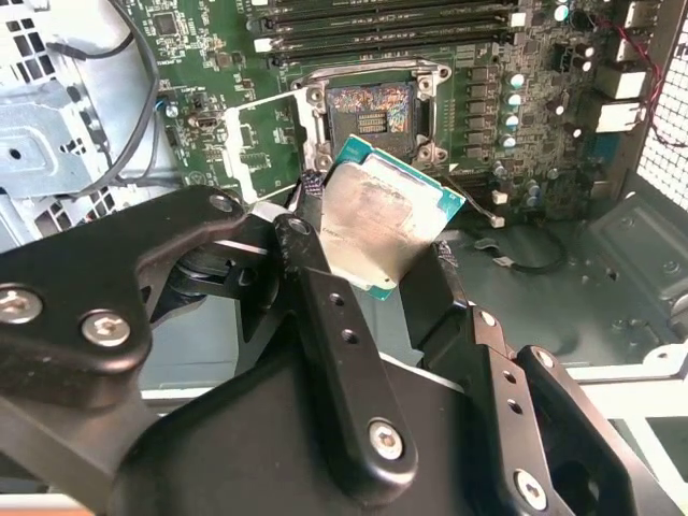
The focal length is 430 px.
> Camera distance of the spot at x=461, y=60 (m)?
0.265 m
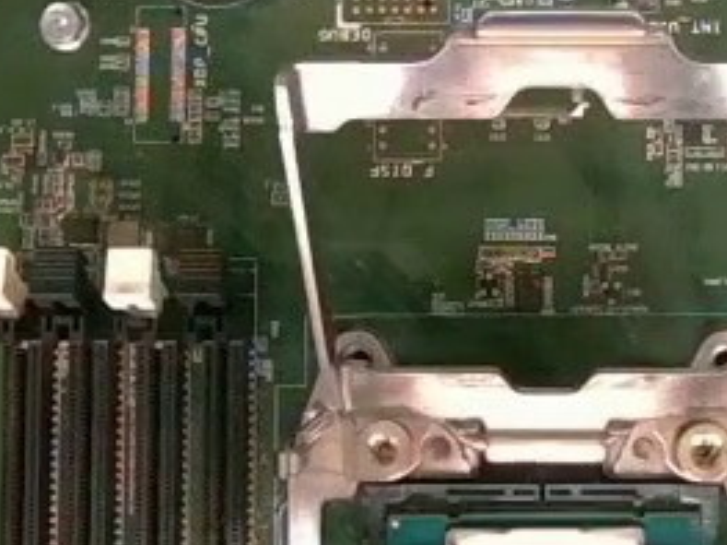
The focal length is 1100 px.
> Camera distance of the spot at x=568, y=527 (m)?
0.156 m
